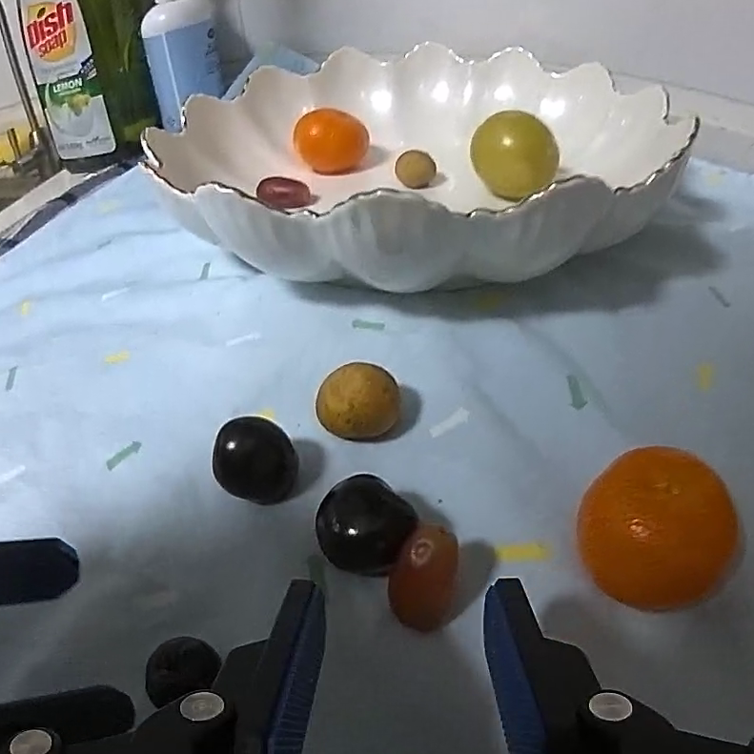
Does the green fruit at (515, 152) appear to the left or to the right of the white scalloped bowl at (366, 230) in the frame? right
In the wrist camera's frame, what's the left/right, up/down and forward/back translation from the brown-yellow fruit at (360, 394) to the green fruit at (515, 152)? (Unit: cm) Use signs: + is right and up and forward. 7.0, 13.0, 8.5
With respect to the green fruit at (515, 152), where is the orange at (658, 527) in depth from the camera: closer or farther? closer
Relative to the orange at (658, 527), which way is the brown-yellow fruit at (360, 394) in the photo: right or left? left
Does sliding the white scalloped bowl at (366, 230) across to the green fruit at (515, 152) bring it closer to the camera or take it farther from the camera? farther
